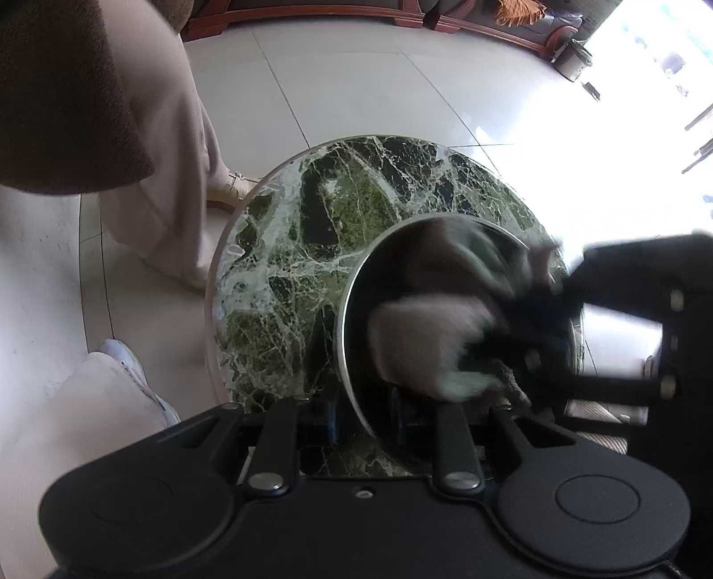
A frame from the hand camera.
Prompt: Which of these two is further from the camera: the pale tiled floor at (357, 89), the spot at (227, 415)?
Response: the pale tiled floor at (357, 89)

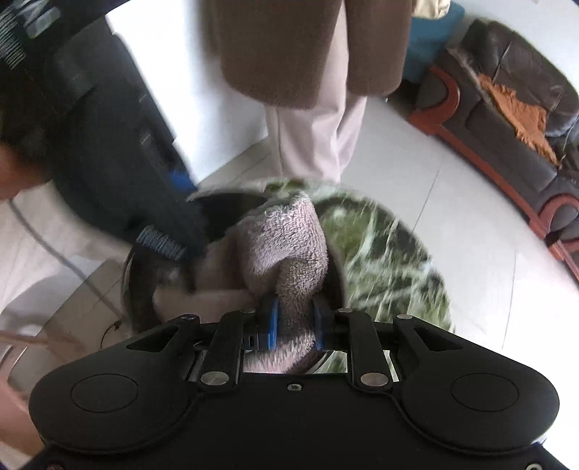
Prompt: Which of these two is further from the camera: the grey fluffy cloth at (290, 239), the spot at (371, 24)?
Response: the spot at (371, 24)

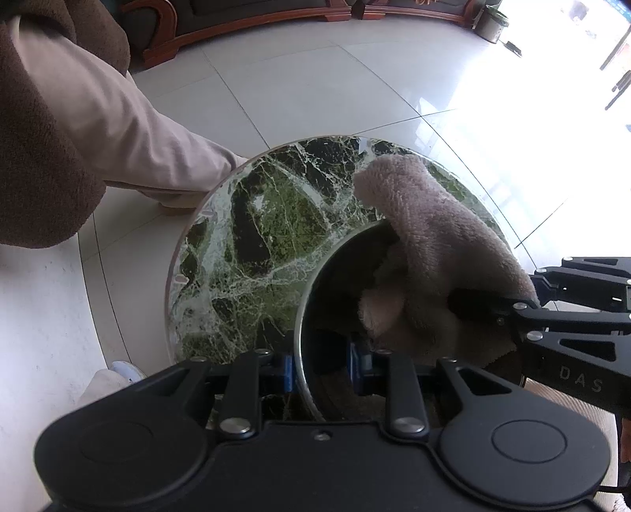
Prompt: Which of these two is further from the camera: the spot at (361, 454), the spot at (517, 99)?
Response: the spot at (517, 99)

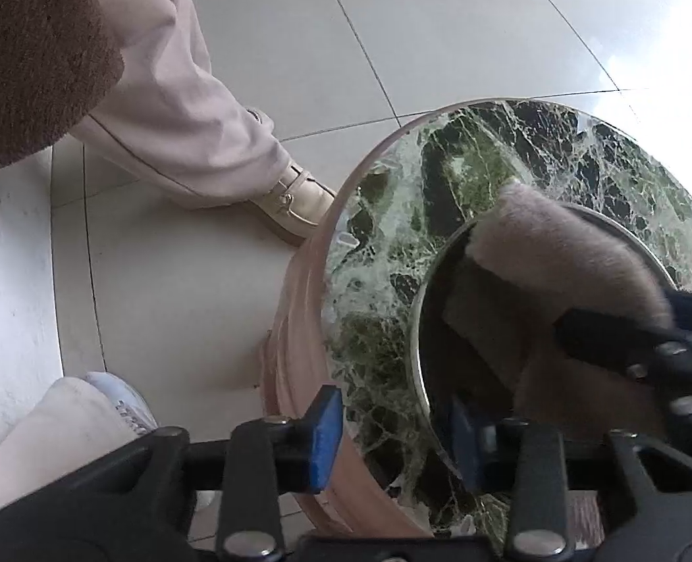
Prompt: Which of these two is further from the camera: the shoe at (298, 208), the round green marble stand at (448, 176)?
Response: the shoe

